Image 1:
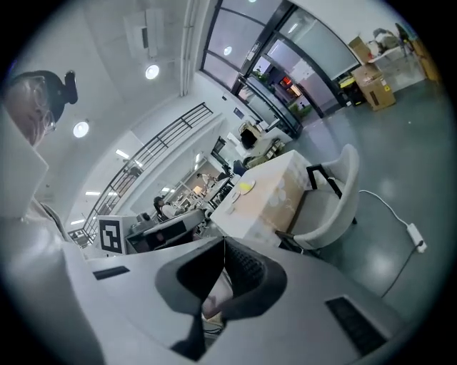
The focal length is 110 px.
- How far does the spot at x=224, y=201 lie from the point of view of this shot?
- Around 1.10 m.
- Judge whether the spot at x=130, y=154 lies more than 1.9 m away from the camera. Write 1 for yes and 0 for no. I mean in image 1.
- 1
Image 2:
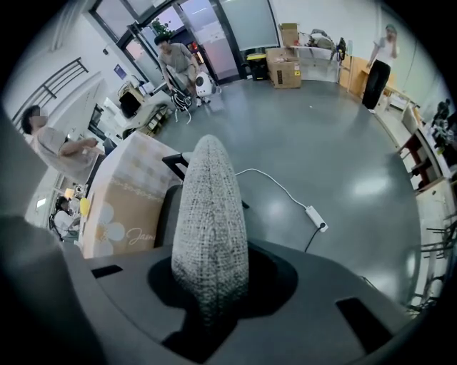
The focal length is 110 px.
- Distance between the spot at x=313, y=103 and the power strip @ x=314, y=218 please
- About 1.59 m.
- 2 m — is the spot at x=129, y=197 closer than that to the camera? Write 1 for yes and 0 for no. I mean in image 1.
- 0
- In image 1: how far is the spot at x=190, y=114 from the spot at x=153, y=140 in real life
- Looks like 1.91 m.
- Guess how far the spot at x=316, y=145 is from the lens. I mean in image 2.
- About 0.83 m.
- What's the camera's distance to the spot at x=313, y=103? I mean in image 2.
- Estimated at 1.06 m.
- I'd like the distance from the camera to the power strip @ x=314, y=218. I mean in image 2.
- Maybe 0.59 m.
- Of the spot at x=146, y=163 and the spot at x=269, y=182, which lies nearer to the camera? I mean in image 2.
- The spot at x=146, y=163 is in front.
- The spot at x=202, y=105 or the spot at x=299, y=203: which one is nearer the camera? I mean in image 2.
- The spot at x=299, y=203 is nearer the lens.
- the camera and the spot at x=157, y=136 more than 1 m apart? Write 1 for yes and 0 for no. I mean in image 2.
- 1
